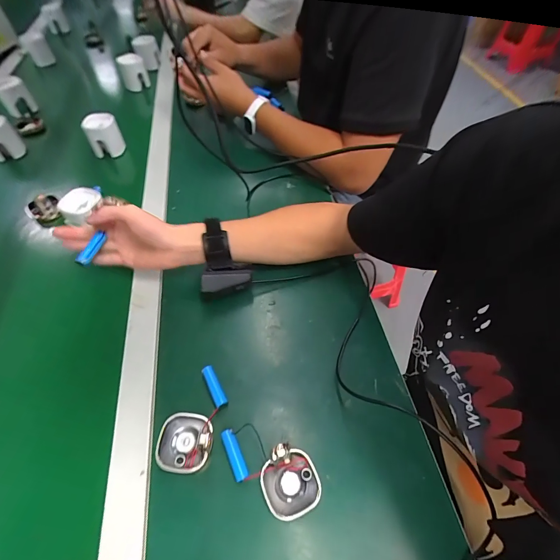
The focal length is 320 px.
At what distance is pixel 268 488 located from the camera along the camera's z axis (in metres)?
0.314

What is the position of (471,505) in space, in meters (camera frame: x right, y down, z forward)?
(0.199, 0.235, 0.330)

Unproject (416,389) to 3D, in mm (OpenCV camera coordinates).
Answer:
(181, 145, 419)

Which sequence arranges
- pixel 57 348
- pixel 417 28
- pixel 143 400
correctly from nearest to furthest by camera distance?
pixel 143 400
pixel 417 28
pixel 57 348

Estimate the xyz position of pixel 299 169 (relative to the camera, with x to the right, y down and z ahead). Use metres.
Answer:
(0.035, -0.203, 0.582)

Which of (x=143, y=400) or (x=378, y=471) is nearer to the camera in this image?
(x=378, y=471)

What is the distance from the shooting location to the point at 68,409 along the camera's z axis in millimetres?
568

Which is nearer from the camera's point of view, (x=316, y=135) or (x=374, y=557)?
(x=374, y=557)

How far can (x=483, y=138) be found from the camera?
24.0 centimetres

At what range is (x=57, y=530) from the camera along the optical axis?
498mm

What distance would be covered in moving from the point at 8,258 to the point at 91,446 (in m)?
0.357

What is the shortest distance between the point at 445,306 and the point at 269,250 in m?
0.224

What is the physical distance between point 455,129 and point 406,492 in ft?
7.546

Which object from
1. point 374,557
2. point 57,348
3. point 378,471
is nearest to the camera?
point 374,557

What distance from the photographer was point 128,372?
387 millimetres

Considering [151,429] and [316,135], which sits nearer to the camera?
[151,429]

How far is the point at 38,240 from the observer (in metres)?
0.548

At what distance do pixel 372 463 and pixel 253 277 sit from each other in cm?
26.6

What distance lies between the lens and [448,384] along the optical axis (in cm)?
29.0

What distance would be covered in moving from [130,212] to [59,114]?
78.2 centimetres

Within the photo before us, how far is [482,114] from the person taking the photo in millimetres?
2105

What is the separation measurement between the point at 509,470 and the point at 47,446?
25.89 inches

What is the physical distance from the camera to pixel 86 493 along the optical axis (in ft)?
1.769
